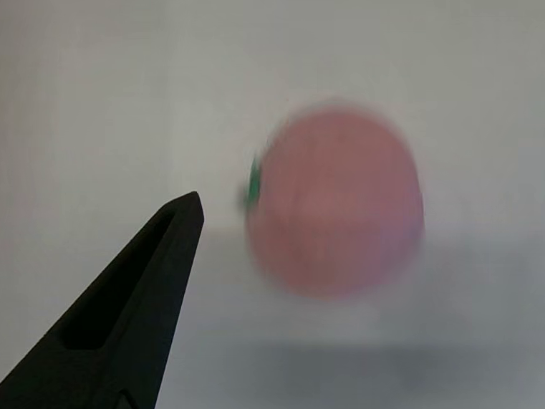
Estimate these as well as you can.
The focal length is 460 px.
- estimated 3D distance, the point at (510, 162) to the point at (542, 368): 10.0 centimetres
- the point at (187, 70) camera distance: 21.0 centimetres
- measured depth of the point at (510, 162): 20.7 centimetres
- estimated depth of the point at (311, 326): 20.4 centimetres
